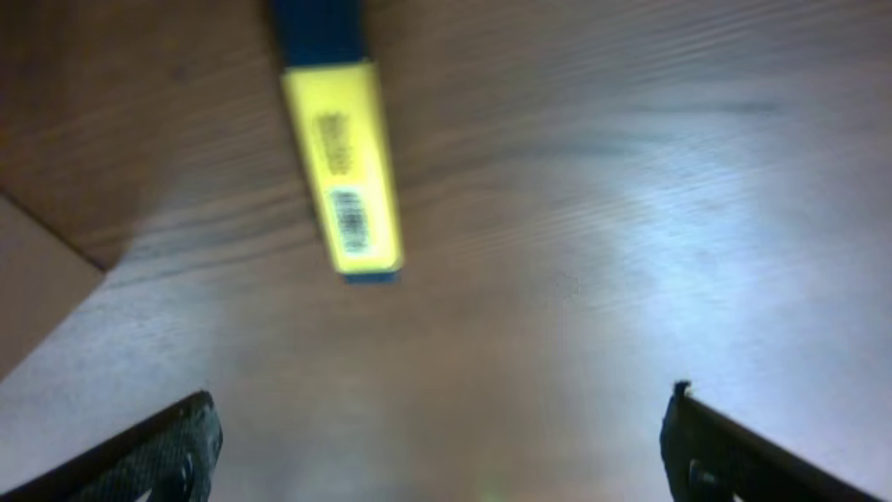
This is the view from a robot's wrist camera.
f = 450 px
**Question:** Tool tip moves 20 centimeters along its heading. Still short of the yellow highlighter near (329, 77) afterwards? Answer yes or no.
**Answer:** No

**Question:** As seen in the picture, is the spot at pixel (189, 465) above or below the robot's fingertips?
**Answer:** Below

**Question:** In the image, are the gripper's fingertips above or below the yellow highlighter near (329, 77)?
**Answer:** Below

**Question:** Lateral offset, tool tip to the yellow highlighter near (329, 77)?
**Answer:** Left by 3.4 centimeters

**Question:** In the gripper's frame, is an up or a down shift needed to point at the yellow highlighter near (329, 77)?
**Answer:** Up

